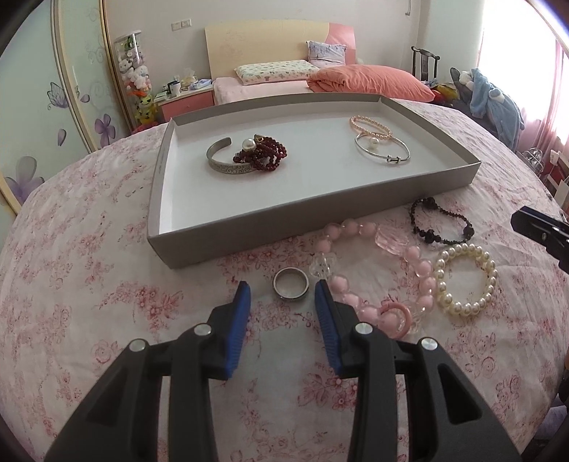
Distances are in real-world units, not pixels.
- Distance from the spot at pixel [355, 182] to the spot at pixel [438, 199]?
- 88 mm
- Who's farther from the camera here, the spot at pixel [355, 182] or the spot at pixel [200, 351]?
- the spot at pixel [355, 182]
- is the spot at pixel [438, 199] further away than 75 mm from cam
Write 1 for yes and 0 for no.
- 1
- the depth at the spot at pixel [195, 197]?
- 180 mm
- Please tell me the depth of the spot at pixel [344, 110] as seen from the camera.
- 295 mm
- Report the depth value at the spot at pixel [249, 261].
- 141 mm
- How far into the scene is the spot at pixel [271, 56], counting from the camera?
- 1592 mm
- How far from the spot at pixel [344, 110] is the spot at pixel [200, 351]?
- 344 mm
